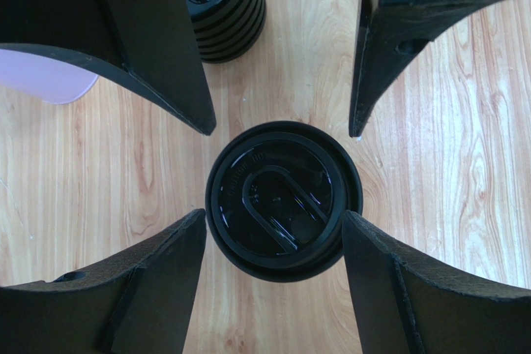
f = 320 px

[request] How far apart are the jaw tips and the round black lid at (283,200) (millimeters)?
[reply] 16 mm.
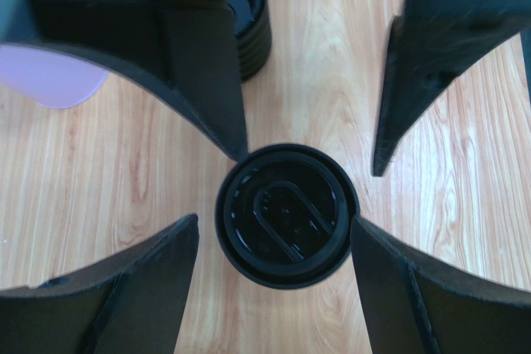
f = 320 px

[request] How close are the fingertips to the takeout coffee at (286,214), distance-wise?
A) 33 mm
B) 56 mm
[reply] A
